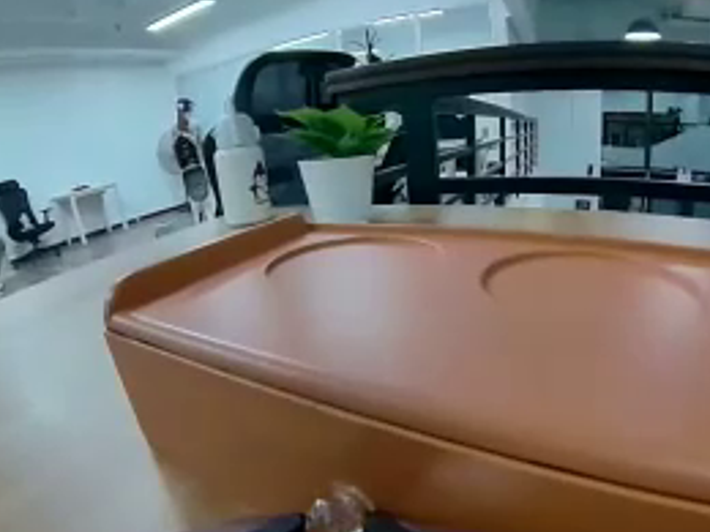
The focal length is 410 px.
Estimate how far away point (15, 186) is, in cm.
462.9
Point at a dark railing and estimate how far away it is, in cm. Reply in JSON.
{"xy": [408, 85], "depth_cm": 74.1}
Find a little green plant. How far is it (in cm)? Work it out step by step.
Location: (337, 135)
Edge pixels: (293, 132), (391, 132)
Span in pixels = 391 - 293 = 98 px
Actual span ≈ 13.7 cm
Depth = focal length × actual span / span in pixels = 410 × 13.7 / 98 = 57.3 cm
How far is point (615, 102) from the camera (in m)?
5.34
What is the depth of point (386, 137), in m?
0.55
